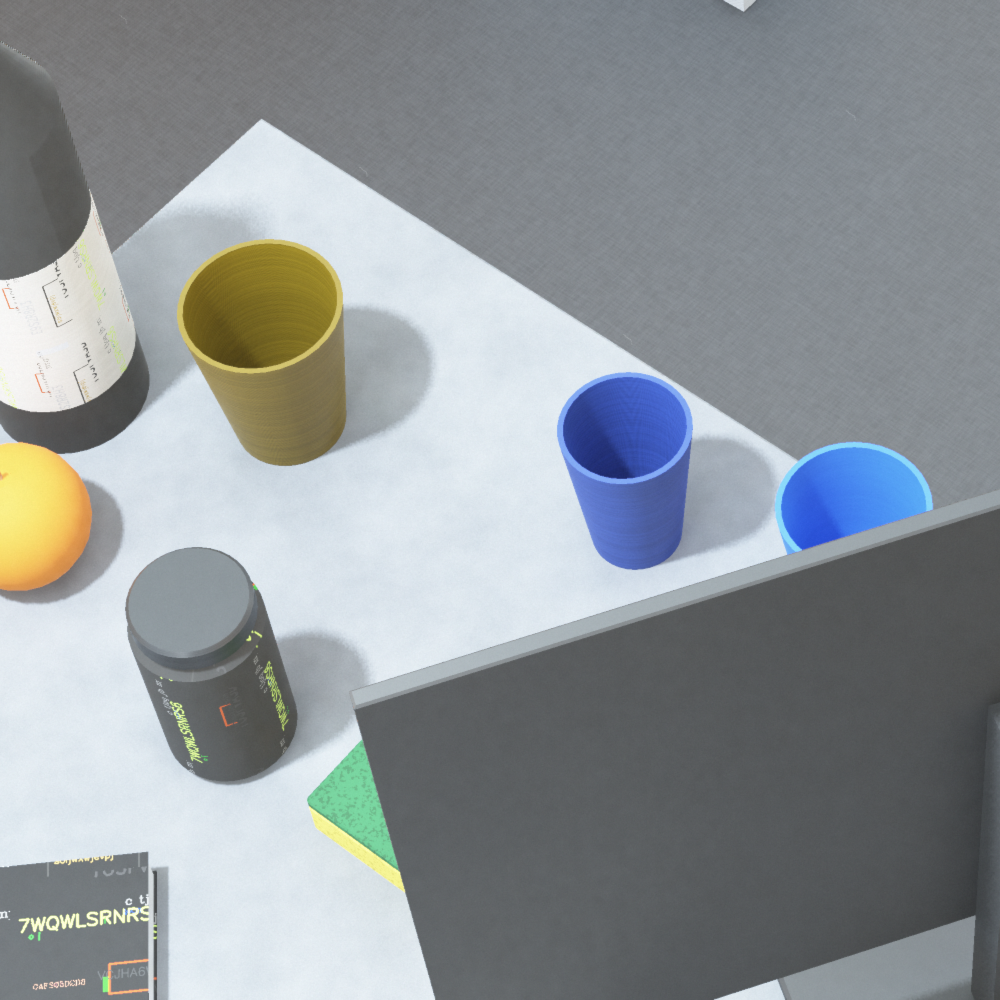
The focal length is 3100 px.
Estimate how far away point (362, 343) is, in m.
1.72
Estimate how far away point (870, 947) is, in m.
1.39
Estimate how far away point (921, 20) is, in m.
3.05
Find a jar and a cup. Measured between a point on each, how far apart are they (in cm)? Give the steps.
Jar: pixel (210, 664), depth ≈ 147.6 cm
Cup: pixel (264, 328), depth ≈ 167.5 cm
Gap across the image ≈ 17.1 cm
Depth gap = 167.5 - 147.6 = 19.9 cm
Total distance = √(gap across the image² + depth gap²) = √(17.1² + 19.9²) = 26.2 cm
